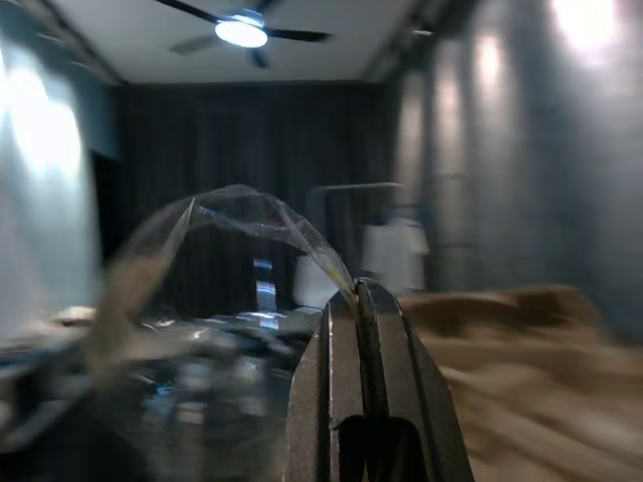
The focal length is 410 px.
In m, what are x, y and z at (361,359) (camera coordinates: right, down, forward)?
(0.008, 0.024, 0.079)

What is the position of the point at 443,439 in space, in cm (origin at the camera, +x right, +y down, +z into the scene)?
(2.0, 3.3, 6.5)

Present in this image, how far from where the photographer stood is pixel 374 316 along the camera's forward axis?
3.37 inches

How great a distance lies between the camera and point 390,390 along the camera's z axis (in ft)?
0.228

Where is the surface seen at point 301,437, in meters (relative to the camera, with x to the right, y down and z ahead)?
(-0.003, 0.033, 0.068)

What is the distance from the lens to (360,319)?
0.292ft

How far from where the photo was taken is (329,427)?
0.226 ft

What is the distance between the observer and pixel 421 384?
71mm

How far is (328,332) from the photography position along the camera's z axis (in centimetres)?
8.7

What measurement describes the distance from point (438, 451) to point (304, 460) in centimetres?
2.1

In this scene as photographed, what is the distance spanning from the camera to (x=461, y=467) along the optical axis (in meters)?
0.063

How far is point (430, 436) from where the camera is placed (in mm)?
65

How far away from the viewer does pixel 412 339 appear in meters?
0.079

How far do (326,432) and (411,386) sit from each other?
0.016 m
